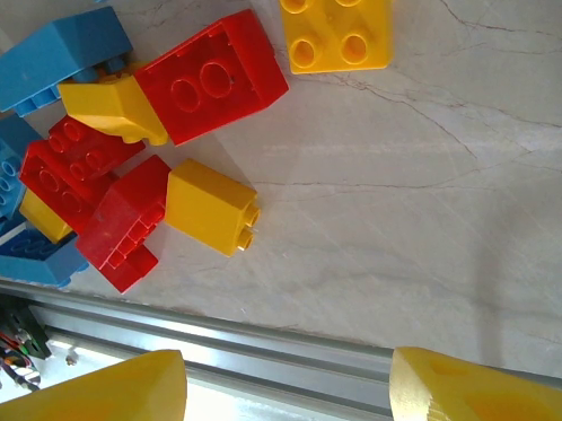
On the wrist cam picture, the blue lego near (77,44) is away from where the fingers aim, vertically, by 53mm up.
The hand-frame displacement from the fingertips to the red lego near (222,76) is 22mm left, 44mm up and 91mm forward.
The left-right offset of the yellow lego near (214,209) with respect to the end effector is 31mm left.
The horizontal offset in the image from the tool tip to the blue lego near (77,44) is 79mm left.
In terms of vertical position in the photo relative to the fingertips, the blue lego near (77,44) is further up.
